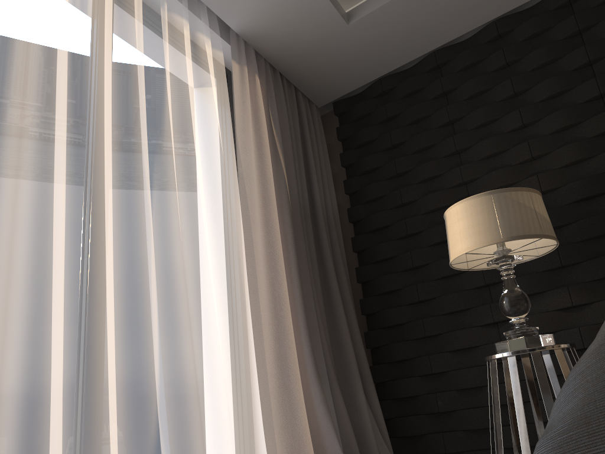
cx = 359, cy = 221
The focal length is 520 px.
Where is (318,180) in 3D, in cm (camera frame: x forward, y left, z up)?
(334, 27, 26)

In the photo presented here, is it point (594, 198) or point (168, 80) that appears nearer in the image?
point (168, 80)

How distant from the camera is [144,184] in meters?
1.92

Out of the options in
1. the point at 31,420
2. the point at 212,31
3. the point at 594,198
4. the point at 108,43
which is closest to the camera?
the point at 31,420

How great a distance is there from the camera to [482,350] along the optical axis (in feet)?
8.86

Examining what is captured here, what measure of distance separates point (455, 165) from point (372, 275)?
0.82 metres

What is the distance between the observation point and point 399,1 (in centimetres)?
281

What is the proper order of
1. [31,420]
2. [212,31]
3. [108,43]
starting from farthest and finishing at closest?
[212,31]
[108,43]
[31,420]

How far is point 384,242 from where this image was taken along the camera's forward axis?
315 cm

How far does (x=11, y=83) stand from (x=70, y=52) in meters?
0.37

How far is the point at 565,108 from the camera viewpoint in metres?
2.70

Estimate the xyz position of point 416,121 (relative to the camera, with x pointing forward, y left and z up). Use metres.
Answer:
(3.23, -0.35, 0.62)

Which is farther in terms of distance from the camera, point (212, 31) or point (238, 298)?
point (212, 31)

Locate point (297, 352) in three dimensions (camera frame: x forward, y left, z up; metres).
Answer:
(2.52, 0.30, -0.63)

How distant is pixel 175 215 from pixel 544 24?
2.20 meters

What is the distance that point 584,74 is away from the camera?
2.72 m

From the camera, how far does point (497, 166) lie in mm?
2884

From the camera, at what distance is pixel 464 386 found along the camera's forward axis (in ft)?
8.84

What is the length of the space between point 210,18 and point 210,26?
50 millimetres

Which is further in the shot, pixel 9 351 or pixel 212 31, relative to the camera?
pixel 212 31

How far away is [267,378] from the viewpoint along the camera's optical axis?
233cm

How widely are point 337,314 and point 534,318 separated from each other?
104 cm

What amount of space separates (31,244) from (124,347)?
0.46 metres
